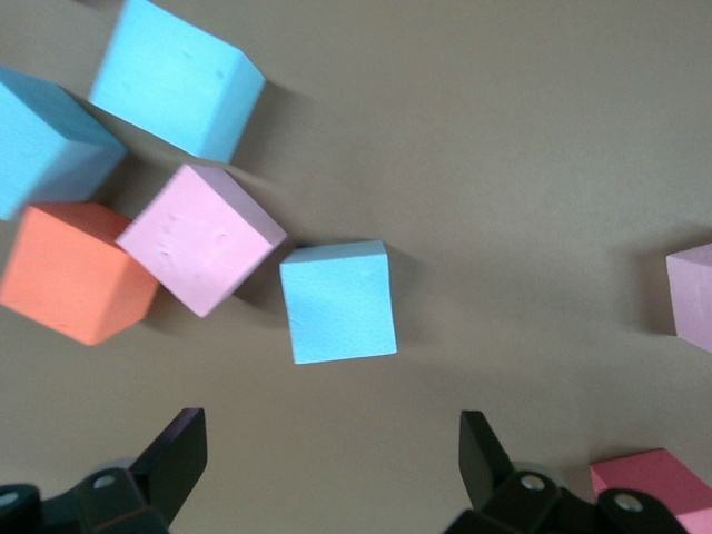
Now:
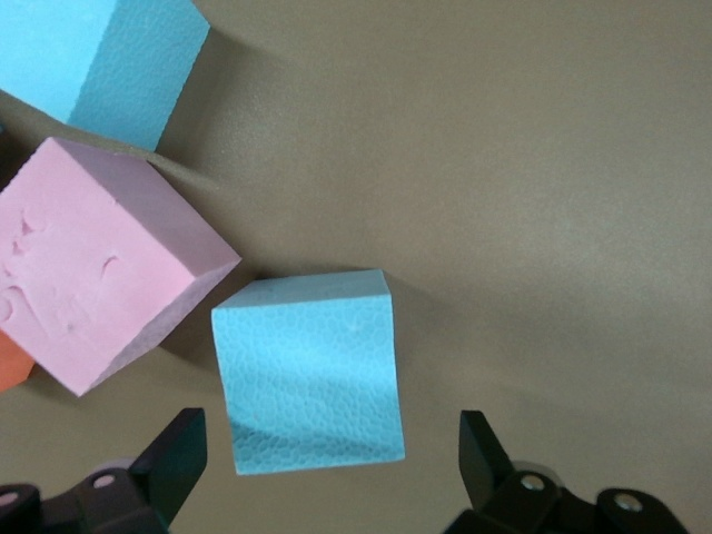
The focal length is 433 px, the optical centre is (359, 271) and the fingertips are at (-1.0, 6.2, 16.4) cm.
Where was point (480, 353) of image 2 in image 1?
[448, 296]
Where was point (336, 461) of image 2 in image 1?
[355, 354]
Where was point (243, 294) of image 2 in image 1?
[293, 256]
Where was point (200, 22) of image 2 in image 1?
[261, 79]
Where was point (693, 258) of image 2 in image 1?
[593, 229]
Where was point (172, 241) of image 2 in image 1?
[254, 224]
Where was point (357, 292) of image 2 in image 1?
[366, 253]
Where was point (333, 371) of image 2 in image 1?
[353, 300]
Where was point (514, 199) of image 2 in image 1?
[471, 191]
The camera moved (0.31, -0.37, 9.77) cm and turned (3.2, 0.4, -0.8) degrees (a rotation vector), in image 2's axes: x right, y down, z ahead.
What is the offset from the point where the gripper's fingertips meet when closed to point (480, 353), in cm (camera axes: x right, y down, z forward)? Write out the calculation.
Same point in image 1: (448, 296)
Lens distortion: small
Without the rotation = (448, 296) rotated by (-3.2, -0.4, 0.8) degrees = (445, 322)
Parallax in x = 445 - 480 = -35 px
Pixels from centre = 445 - 359 = 86 px
Depth = (focal length * move right - pixels from centre * move ahead) / parallax = (433 * 0.31 - 86 * 9.77) / (-35) = (134.23 - 840.22) / (-35) = -705.99 / (-35) = 20.2 cm
Right of the camera = (x - centre x) * depth / focal length = (480 - 359) * 20.2 / 433 = 5.6 cm
Down from the camera = (y - centre y) * depth / focal length = (353 - 271) * 20.2 / 433 = 3.8 cm
Offset = (right, down, depth) - fingertips = (5.6, 3.8, 20.2) - (-1.0, 6.2, 16.4) = (6.6, -2.4, 3.8) cm
Between the fingers? no
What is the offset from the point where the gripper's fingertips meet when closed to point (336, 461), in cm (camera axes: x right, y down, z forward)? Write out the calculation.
Same point in image 1: (355, 354)
Lens distortion: small
Without the rotation = (355, 354) rotated by (-3.2, -0.4, 0.8) degrees = (351, 379)
Parallax in y = 379 - 461 = -82 px
Pixels from centre = 379 - 271 = 108 px
Depth = (focal length * move down - pixels from centre * move ahead) / parallax = (433 * (-0.37) - 108 * 9.77) / (-82) = (-160.21 - 1055.16) / (-82) = -1215.37 / (-82) = 14.8 cm
Right of the camera = (x - centre x) * depth / focal length = (336 - 359) * 14.8 / 433 = -0.8 cm
Down from the camera = (y - centre y) * depth / focal length = (461 - 271) * 14.8 / 433 = 6.5 cm
Offset = (right, down, depth) - fingertips = (-0.8, 6.5, 14.8) - (-1.0, 6.2, 16.4) = (0.2, 0.3, -1.6) cm
Between the fingers? yes
